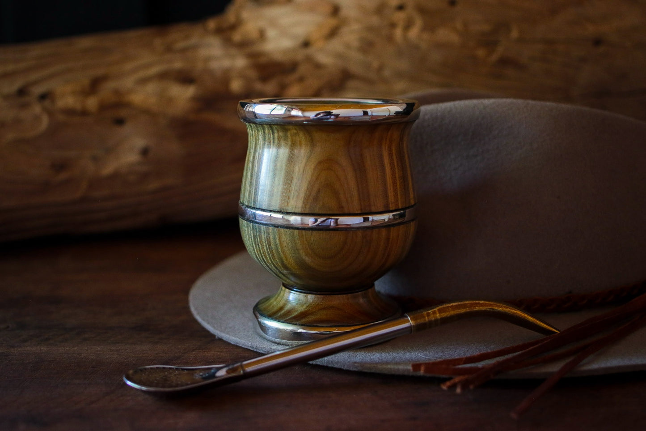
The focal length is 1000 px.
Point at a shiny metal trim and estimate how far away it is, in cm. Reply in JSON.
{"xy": [328, 110], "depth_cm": 42.7}
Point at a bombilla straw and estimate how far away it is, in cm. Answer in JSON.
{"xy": [323, 346], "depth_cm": 42.0}
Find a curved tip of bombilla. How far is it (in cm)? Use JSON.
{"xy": [479, 310], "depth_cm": 44.5}
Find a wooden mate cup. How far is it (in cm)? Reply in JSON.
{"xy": [327, 208], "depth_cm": 43.8}
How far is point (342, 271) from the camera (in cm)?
44.9
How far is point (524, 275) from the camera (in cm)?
48.1
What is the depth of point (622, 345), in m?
0.444
